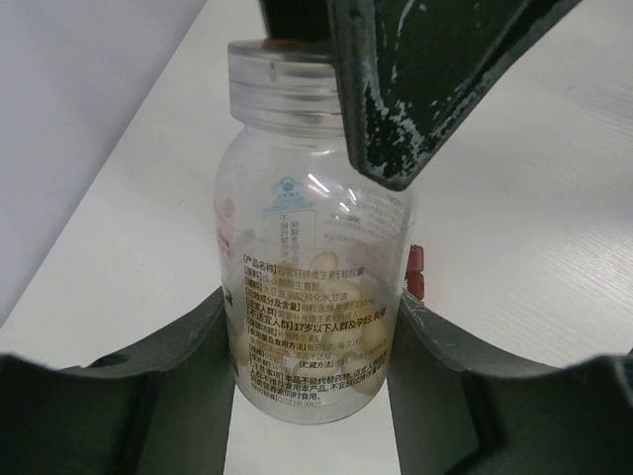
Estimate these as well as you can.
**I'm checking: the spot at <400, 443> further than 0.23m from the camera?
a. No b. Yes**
a

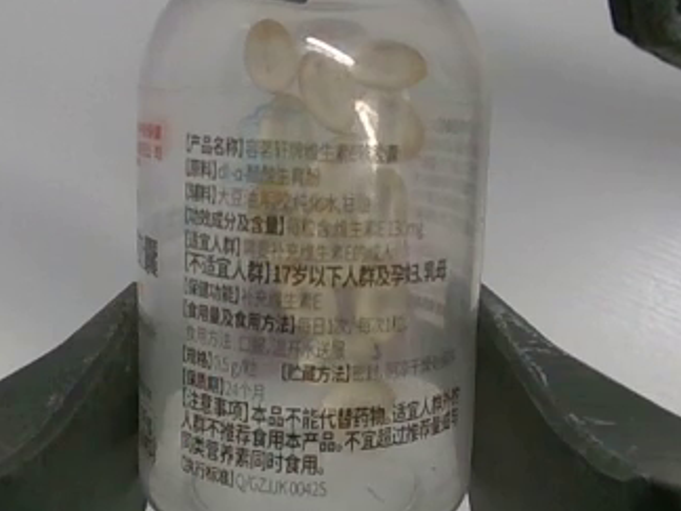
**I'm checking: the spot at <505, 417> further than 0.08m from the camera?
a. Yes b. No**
a

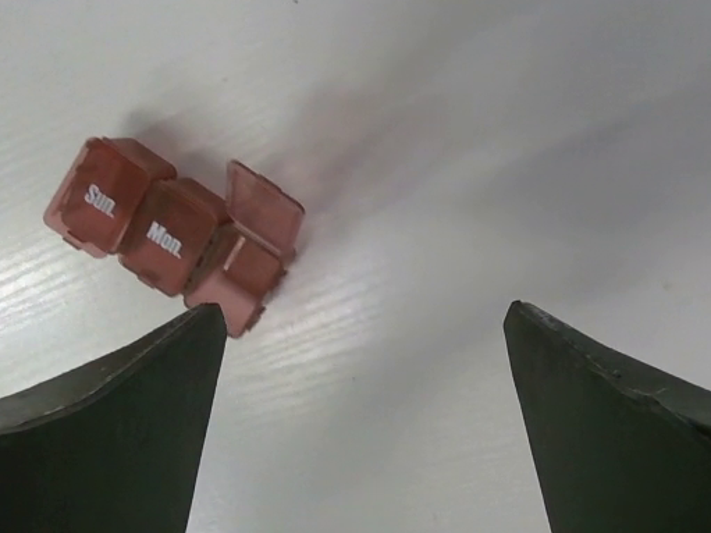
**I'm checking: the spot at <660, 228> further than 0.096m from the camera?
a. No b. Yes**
b

